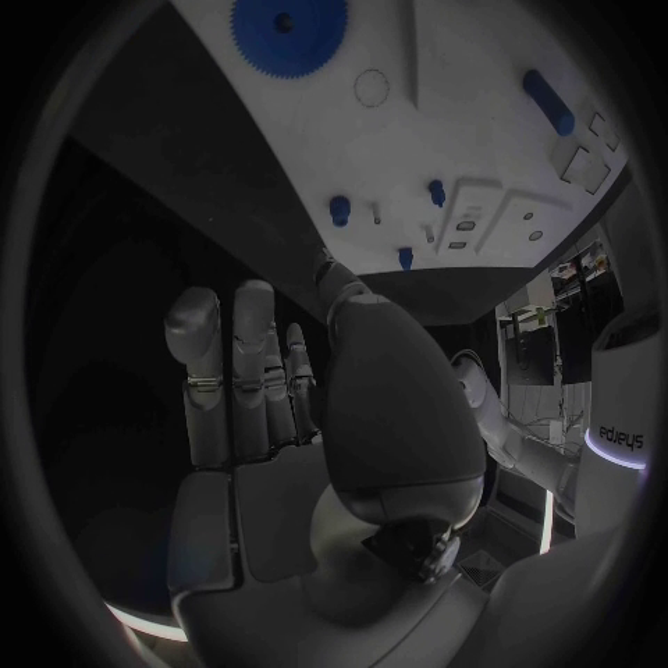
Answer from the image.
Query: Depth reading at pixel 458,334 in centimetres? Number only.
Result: 139.8
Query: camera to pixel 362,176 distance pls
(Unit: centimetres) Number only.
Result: 14.9
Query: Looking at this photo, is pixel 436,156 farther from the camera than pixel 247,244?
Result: no
